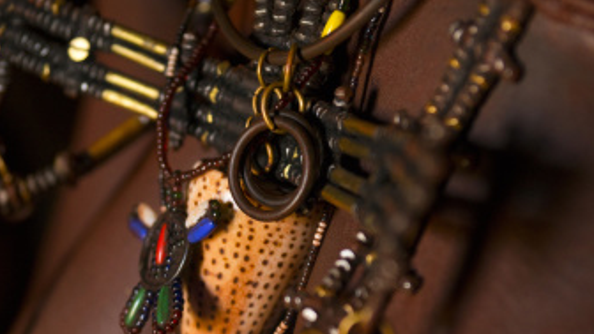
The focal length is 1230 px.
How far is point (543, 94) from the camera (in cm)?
37.4
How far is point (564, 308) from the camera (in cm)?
37.9
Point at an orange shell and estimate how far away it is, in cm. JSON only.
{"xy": [236, 285], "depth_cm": 44.4}
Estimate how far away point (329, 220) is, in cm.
42.8
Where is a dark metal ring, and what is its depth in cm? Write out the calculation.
Location: (244, 174)
Edges: (250, 216), (299, 117)
Apparent size = √((299 - 250)² + (216 - 117)²) = 110 px
True size ≈ 3.6 cm
Distance = focal length × true size / apparent size = 1230 × 3.6 / 110 = 40.3 cm
